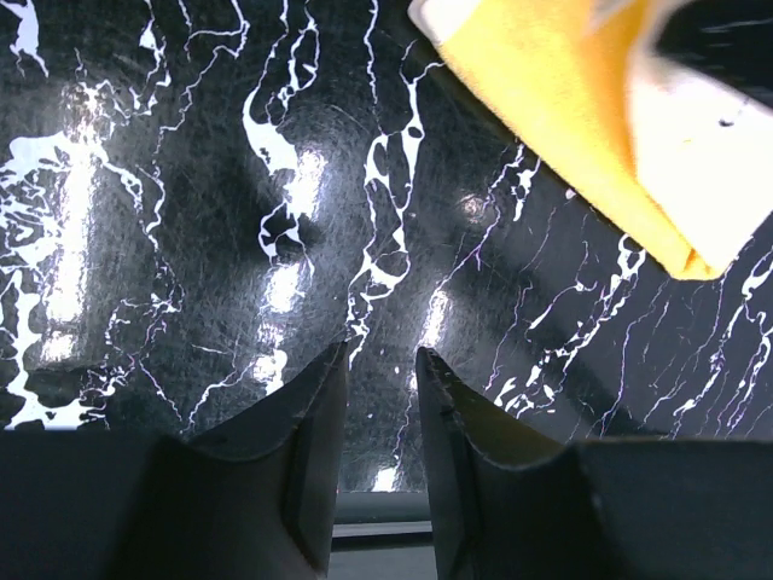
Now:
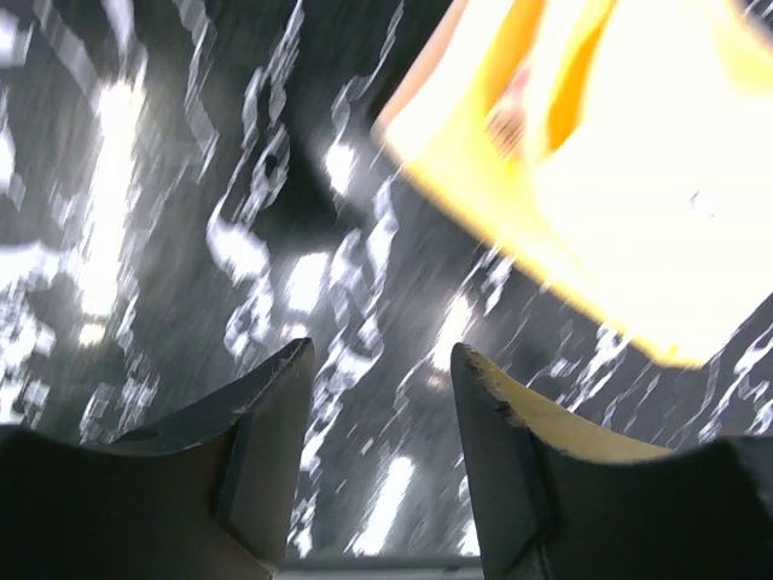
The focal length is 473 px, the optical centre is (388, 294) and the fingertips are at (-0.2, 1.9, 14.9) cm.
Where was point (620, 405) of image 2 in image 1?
[638, 327]
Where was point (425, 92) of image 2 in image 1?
out of view
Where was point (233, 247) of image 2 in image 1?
[267, 139]
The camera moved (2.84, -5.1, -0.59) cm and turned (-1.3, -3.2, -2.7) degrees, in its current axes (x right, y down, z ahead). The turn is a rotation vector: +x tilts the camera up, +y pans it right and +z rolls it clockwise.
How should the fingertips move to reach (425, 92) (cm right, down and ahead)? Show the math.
In image 1: out of view, so can't triangulate
Depth ≈ 17.7 cm
Right of the camera = (x - centre x) * depth / focal length = (425 - 388) * 17.7 / 473 = 1.4 cm
Down from the camera = (y - centre y) * depth / focal length = (92 - 294) * 17.7 / 473 = -7.6 cm
From the fingertips = (right, down, depth) - fingertips = (1.4, -7.6, 17.7) - (-0.2, 1.9, 14.9) = (1.6, -9.5, 2.8) cm
If I closed now, would that point be between the fingertips? no
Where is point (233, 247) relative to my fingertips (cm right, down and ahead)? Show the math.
In image 1: (267, 139)
Lens distortion: small
Corrected for the turn = (267, 139) rotated by (1.3, 3.2, 2.7) degrees = (302, 124)
Shift in y = 124 - 247 = -123 px
Pixels from centre = 124 - 294 = -170 px
Depth = (focal length * move down - pixels from centre * move ahead) / shift = (473 * (-5.1) - (-170) * (-0.59)) / (-123) = (-2412.3 - 100.3) / (-123) = -2512.6 / (-123) = 20.4 cm
Right of the camera = (x - centre x) * depth / focal length = (233 - 388) * 20.4 / 473 = -6.7 cm
Down from the camera = (y - centre y) * depth / focal length = (247 - 294) * 20.4 / 473 = -2.0 cm
From the fingertips = (right, down, depth) - fingertips = (-6.7, -2.0, 20.4) - (-0.2, 1.9, 14.9) = (-6.5, -3.9, 5.5) cm
If I closed now, would that point be between the fingertips? no
